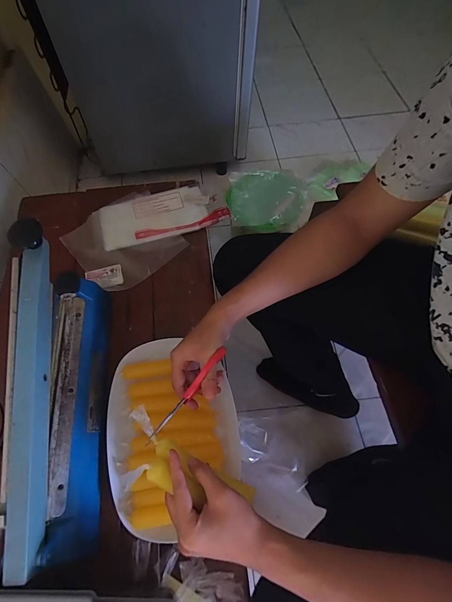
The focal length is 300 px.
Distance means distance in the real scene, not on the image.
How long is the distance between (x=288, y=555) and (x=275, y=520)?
439 mm

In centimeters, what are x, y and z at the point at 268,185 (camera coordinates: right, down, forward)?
(11.2, -31.8, 84.7)

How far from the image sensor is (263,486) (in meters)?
0.696

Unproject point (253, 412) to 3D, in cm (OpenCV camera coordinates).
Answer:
(6.6, 28.2, 75.8)

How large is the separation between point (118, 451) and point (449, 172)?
532 mm

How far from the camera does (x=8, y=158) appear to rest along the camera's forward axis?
830 mm

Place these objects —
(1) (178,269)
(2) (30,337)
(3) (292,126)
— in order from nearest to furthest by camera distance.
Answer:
(2) (30,337), (1) (178,269), (3) (292,126)

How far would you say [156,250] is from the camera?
2.018ft

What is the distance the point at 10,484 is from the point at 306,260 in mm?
457

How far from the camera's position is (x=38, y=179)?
0.944 meters

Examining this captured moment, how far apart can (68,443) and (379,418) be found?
27.99 inches

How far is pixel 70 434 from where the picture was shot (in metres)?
0.387

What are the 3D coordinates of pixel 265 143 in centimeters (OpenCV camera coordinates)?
(17.5, -72.1, 140.3)

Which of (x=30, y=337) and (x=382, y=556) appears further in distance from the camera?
(x=30, y=337)

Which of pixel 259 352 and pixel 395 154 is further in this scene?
pixel 259 352

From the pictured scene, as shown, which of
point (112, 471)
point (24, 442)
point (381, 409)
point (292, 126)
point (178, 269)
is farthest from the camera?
point (292, 126)

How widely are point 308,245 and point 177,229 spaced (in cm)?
31.0

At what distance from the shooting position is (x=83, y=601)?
11.04 inches

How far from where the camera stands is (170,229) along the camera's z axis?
63.3 cm

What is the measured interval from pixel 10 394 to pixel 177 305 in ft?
0.991

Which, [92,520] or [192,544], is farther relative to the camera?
[92,520]

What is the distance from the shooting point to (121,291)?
0.563 meters

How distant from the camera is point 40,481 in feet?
1.071
